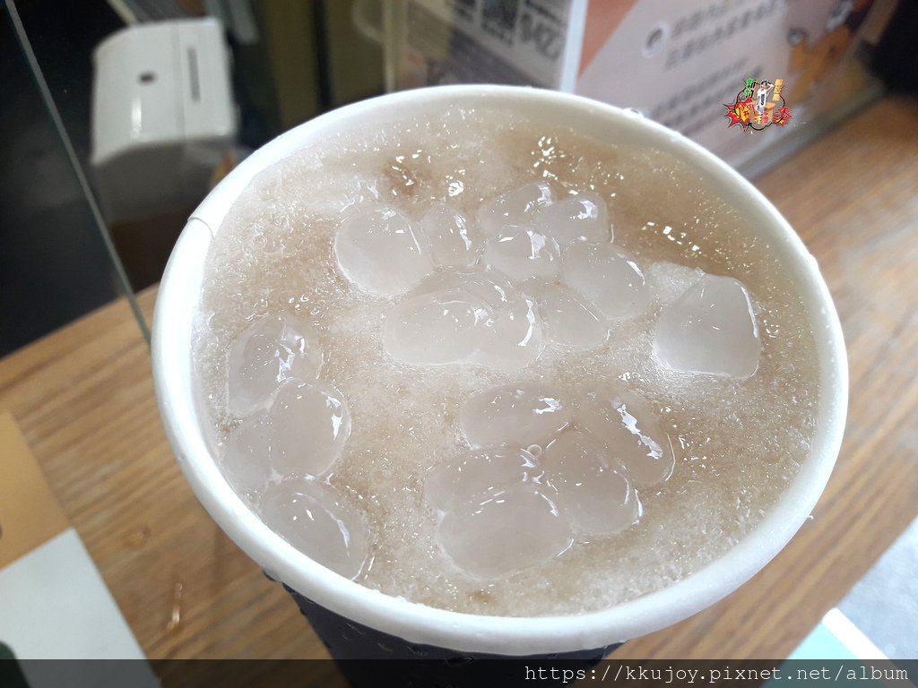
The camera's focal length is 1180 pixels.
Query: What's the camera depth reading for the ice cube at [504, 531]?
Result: 16.0 cm
